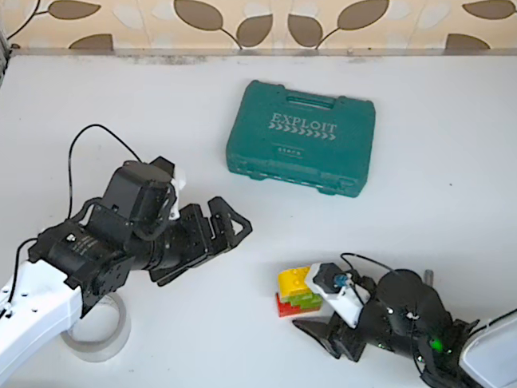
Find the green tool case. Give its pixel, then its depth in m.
(325, 143), 1.032 m
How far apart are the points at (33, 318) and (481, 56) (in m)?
1.040
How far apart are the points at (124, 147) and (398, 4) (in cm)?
69.7
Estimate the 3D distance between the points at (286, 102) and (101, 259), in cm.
60.2
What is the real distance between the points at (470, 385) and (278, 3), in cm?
75.2
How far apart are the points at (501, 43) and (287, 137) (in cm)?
54.9
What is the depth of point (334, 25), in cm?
122.4
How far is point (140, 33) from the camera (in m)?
1.232
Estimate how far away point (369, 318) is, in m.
0.781
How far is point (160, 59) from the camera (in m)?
1.223
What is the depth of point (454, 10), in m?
1.178
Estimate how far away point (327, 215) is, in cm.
99.9
